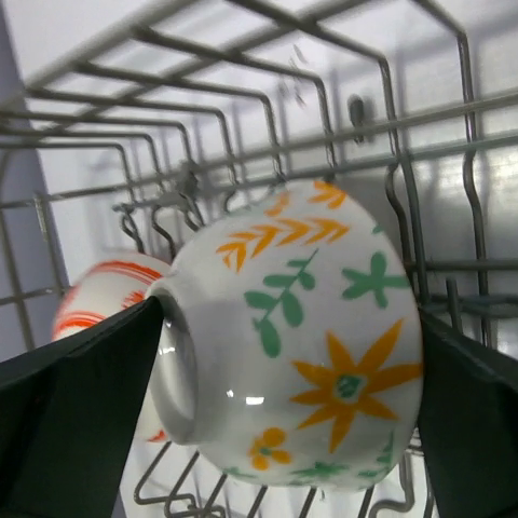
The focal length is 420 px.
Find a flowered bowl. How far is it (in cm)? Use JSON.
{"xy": [287, 372], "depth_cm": 10.7}
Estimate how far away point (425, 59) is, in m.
0.159
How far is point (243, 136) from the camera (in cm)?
21.4
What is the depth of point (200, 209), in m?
0.241
